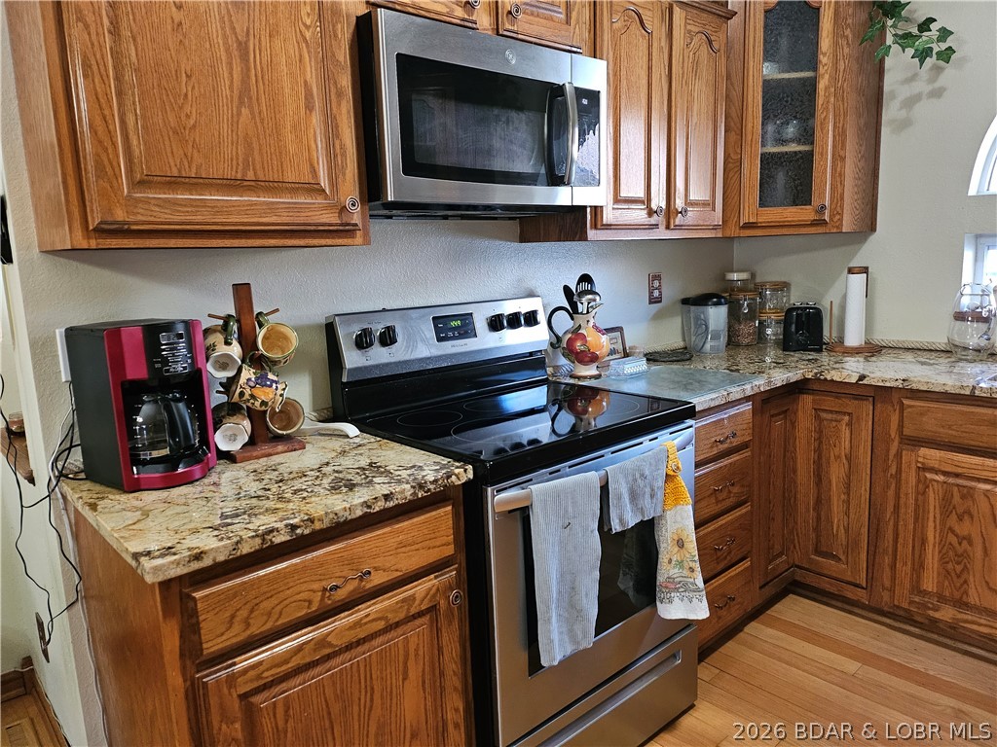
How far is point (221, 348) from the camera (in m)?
1.546
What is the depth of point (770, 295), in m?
2.977
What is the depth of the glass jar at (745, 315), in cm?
310.1
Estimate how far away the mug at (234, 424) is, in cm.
161.7
